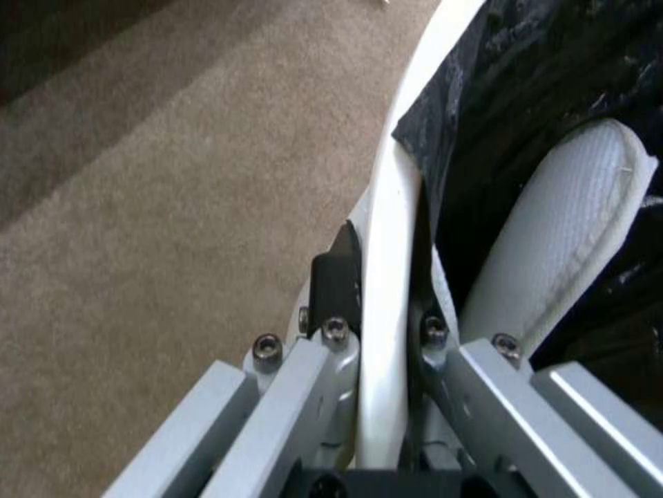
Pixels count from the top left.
Query: Can you tell how far point <391, 346> is from the camera? No need to be exact. Write numbers in words.
Result: nine centimetres
Query: How far is point <340, 186> from me, looking through this camera? No need to be exact. Write numbers in words.
Result: fifty centimetres
Query: Does point <244, 196> appear closer to the camera than point <303, 106> in this picture?
Result: yep
Query: Say the depth of point <591, 151>. No need to be exact. Write numbers in words.
Result: sixteen centimetres
Query: From the camera's point of view, is point <630, 438> or point <654, 61> farther away?
Result: point <654, 61>
